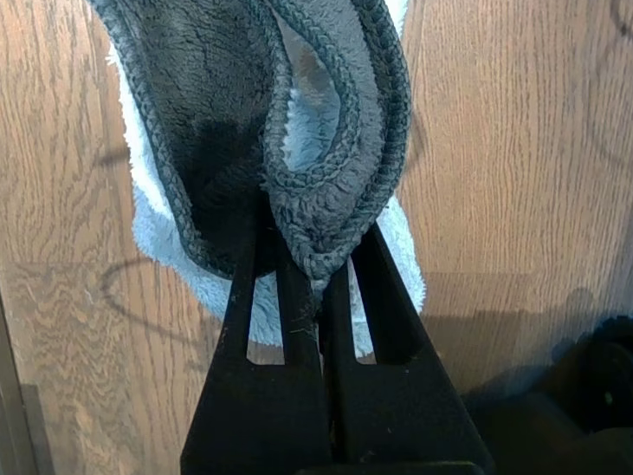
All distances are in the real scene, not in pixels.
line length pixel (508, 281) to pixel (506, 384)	124mm
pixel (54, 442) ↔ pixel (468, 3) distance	603mm
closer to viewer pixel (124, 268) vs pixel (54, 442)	pixel (124, 268)
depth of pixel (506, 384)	606mm
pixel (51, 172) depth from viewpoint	469mm
